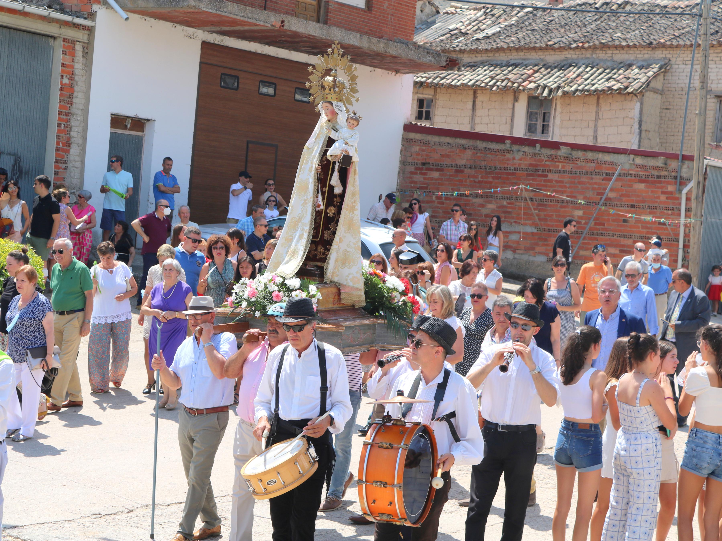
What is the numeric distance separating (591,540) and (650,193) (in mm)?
14634

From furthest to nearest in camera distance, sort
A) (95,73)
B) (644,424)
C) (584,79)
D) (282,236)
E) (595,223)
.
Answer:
(584,79) → (595,223) → (95,73) → (282,236) → (644,424)

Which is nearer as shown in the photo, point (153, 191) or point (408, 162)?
point (153, 191)

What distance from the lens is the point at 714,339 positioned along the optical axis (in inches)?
232

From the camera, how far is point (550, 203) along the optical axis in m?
20.2

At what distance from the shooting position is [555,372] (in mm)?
5787

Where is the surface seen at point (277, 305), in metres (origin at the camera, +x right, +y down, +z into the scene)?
(-0.60, 0.25, 6.04)

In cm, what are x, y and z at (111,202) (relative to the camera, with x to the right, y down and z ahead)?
(-432, -119, 1460)

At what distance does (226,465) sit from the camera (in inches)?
312

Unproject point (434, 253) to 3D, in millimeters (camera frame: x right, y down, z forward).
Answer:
(1519, -349, 17364)

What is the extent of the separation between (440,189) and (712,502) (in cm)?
1555

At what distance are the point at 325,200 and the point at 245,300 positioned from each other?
3.93 ft

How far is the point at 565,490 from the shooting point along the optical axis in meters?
5.90

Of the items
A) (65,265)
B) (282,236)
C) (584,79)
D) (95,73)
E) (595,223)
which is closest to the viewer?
(282,236)

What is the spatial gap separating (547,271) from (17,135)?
12.1 metres

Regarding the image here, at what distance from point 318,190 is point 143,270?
738 cm

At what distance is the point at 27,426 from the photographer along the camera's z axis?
814 centimetres

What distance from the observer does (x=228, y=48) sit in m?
16.7

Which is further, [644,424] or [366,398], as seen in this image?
[366,398]

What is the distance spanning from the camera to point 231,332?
6.57m

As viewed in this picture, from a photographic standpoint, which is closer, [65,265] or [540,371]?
[540,371]

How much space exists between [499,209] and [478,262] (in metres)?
7.39

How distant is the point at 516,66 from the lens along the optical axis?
27.0 metres
